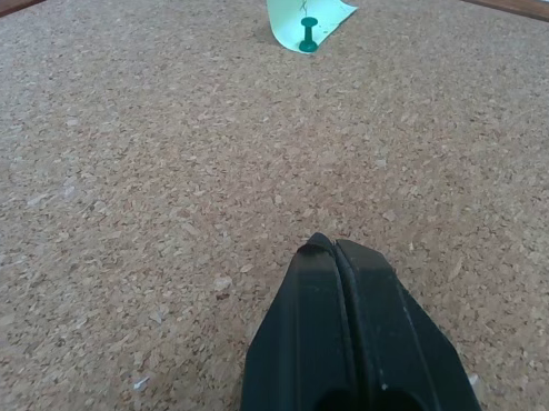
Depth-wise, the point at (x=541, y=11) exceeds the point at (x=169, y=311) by 105 millimetres.
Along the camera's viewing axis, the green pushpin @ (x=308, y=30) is 181 millimetres out.
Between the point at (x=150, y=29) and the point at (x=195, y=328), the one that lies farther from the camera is the point at (x=150, y=29).
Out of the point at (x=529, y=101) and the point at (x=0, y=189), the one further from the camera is the point at (x=529, y=101).
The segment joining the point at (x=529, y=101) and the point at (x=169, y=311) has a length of 143 millimetres.
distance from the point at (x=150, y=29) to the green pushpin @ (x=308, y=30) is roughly 70 millimetres
